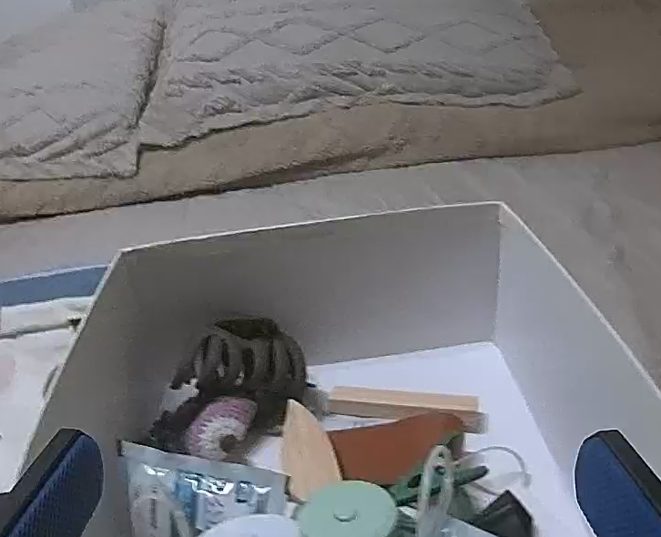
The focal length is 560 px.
The range from the camera to the white rectangular cardboard box at (547, 285) is 30 cm.
The image puts the mint-green round case at (347, 521) at a depth of 25 cm.
The spot at pixel (273, 464) is farther from the camera than the spot at pixel (361, 475) by 5 cm.
The distance between the lens and the spot at pixel (598, 490) is 10 cm.
Going straight from the white rectangular cardboard box at (547, 285) to the spot at pixel (361, 475) covers 15 cm.
